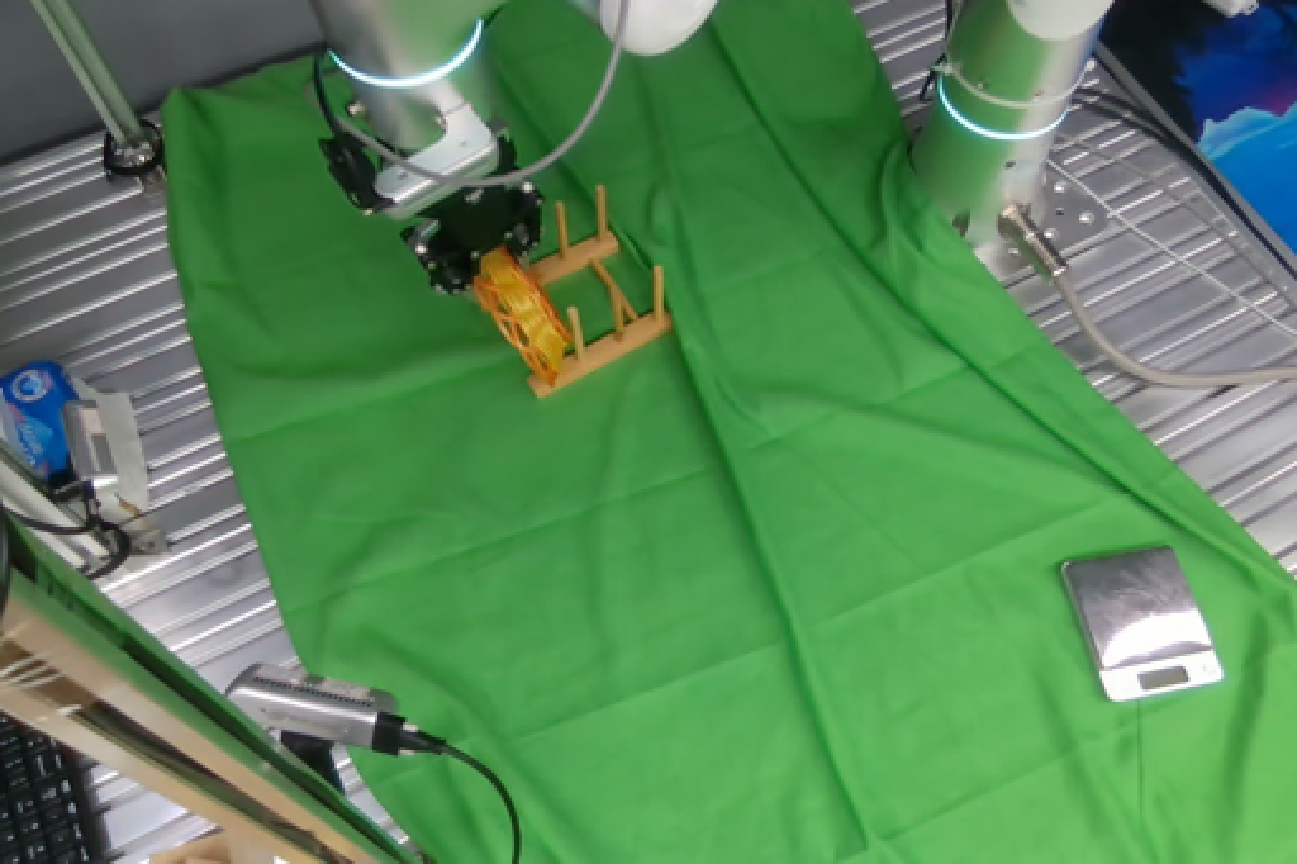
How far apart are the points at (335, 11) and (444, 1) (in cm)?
6.3
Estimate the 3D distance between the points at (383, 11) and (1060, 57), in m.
0.587
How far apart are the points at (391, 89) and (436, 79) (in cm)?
3.1
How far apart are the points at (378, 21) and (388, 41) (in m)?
0.017
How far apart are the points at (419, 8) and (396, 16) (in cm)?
1.4
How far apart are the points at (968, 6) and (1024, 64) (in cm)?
7.0
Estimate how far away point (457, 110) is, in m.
0.777
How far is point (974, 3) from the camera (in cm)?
99.9
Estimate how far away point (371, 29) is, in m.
0.692
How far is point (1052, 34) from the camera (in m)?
0.969
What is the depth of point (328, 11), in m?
0.689
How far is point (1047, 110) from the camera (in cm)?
106.0
